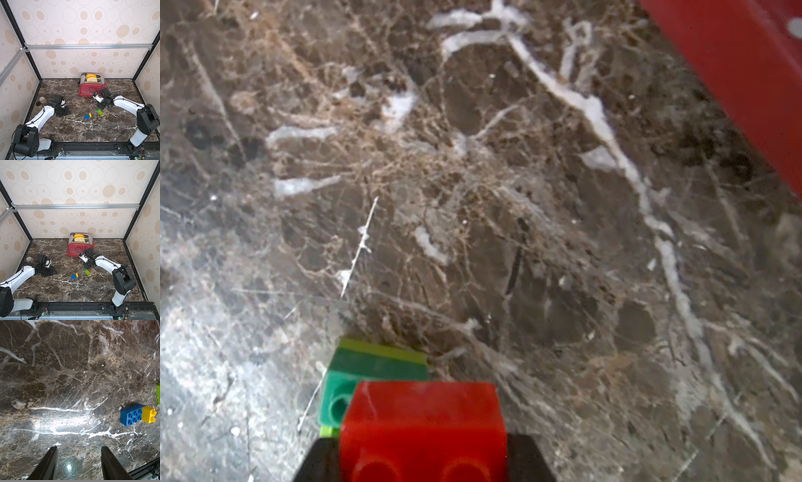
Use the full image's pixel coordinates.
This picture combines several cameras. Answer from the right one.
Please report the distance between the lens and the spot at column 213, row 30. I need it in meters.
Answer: 0.139 m
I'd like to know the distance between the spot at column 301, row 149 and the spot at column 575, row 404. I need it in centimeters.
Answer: 13.2 cm
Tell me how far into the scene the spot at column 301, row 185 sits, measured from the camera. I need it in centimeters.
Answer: 15.0 cm
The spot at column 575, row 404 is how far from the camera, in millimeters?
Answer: 177 mm
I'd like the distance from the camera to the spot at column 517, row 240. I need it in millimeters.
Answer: 166 mm
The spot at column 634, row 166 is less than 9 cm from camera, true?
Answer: no
